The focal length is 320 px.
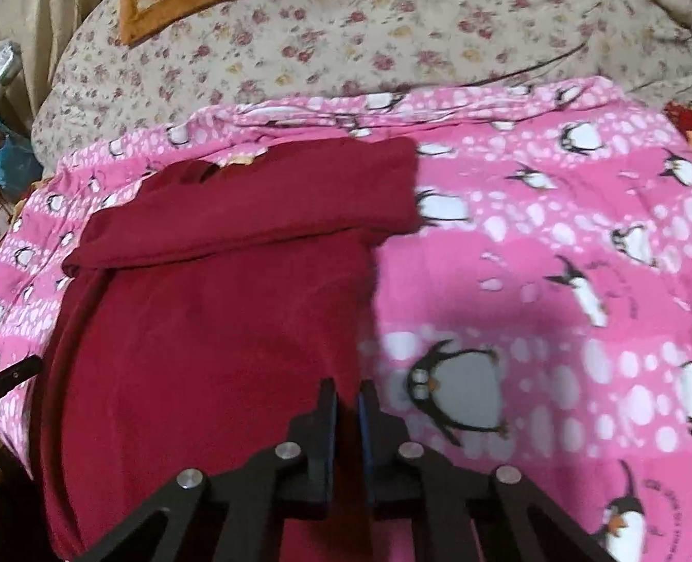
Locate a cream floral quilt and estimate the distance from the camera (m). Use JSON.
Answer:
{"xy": [357, 42], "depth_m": 0.352}

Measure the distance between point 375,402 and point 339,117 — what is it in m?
0.367

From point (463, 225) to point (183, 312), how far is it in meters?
0.201

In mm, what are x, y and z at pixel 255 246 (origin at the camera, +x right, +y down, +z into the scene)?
(-66, -26, 223)

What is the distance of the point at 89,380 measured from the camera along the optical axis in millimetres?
182

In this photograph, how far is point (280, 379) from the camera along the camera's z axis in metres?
0.152

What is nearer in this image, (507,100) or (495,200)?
(495,200)

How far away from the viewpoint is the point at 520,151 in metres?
0.279

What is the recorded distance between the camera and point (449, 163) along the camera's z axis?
0.931ft

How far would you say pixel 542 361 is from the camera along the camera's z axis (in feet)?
0.429

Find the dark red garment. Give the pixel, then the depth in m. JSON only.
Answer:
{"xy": [211, 326], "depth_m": 0.184}

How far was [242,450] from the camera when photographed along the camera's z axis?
0.131 metres

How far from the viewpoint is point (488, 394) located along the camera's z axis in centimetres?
13.0

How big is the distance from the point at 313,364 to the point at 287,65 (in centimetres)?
42.8

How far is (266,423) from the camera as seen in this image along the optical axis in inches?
5.45

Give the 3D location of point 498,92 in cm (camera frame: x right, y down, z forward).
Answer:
(18.9, -24.0, 31.1)

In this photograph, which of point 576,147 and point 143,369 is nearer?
point 143,369

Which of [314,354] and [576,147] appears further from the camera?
[576,147]

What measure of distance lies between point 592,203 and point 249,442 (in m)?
0.313
